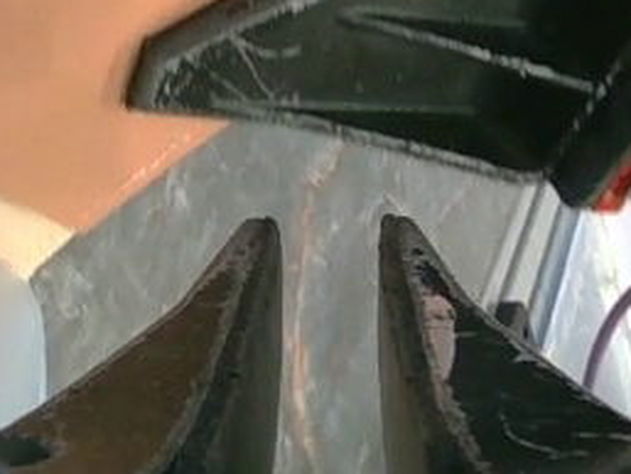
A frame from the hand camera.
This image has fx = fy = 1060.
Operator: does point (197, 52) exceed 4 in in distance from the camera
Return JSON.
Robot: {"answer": true}
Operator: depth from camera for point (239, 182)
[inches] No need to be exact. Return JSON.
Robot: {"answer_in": 11}
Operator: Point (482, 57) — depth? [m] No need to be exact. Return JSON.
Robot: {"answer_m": 0.18}
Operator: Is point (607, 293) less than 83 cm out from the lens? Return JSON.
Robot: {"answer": true}
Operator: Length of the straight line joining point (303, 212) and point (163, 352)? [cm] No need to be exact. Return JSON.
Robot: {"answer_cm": 22}
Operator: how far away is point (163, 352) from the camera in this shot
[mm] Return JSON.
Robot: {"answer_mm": 98}
